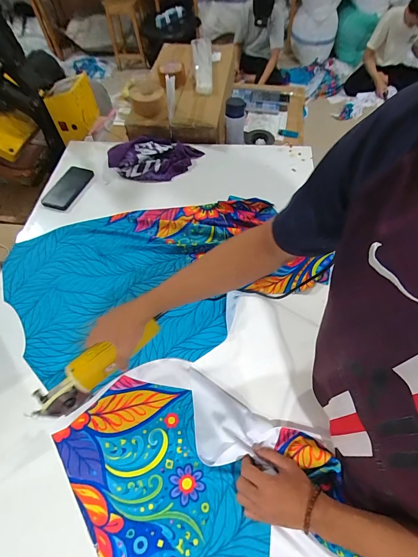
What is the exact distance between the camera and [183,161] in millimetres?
952

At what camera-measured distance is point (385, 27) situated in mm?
2088

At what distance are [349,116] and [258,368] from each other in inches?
93.99

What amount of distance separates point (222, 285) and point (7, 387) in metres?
0.480

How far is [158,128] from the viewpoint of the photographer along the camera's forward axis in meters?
1.062

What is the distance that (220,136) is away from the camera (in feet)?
3.455

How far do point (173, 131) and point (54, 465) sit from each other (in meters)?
1.012

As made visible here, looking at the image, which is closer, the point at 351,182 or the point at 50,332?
the point at 351,182

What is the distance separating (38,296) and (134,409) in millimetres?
366

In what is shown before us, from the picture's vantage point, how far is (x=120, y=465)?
0.515m

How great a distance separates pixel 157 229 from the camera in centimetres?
80.0

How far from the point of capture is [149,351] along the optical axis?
0.634m

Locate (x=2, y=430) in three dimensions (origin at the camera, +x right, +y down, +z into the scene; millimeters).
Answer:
(-375, 279, 553)

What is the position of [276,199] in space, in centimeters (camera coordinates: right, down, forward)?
(19.6, -22.7, 88.6)

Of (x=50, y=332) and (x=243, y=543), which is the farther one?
(x=50, y=332)

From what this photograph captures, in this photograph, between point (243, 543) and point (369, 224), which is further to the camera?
point (243, 543)

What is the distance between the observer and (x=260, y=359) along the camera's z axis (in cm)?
61.4

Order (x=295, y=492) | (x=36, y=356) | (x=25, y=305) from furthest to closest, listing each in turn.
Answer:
1. (x=25, y=305)
2. (x=36, y=356)
3. (x=295, y=492)

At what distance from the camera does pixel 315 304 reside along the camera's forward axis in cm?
66.0

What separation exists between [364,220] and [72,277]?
2.219 ft

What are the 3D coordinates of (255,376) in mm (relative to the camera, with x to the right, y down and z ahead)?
(95, 198, 596)

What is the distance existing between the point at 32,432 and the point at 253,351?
1.442 ft

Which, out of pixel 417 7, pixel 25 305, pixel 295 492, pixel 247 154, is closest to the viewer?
pixel 295 492
